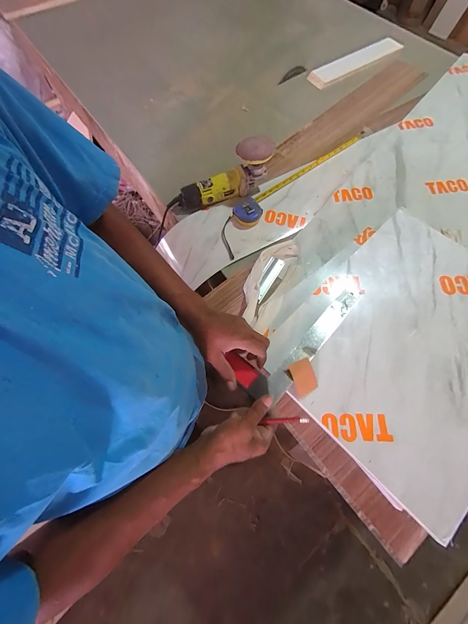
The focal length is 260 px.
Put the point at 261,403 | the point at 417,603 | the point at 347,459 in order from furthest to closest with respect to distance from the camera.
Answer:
the point at 417,603
the point at 347,459
the point at 261,403

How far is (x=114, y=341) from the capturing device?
25.7cm

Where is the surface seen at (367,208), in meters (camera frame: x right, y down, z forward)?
(0.364, -0.283, 0.715)

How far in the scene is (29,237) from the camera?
0.619 ft

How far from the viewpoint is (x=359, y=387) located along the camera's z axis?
47.0 cm

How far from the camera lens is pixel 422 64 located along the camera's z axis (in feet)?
3.29

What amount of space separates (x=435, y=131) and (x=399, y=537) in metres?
1.10

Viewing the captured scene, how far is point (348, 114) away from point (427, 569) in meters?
1.80

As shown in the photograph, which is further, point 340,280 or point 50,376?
point 340,280

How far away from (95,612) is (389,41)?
2.55 metres

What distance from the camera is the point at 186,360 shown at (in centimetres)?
39.5

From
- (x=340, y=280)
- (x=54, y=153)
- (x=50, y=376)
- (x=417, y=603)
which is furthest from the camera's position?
(x=417, y=603)

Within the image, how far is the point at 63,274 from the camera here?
0.679 feet

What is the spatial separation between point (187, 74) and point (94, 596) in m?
2.24

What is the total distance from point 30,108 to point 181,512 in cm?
147.9

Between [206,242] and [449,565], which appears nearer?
[206,242]

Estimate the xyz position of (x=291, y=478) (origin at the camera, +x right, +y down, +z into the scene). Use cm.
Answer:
(26.2, 75.2, 119.1)

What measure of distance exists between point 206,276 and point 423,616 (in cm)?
156.8

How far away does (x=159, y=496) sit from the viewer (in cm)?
33.8

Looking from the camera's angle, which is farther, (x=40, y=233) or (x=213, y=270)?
(x=213, y=270)

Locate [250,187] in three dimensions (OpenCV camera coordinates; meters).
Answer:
(0.046, -0.343, 0.721)

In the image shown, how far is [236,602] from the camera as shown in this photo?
1066 millimetres

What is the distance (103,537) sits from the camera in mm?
300
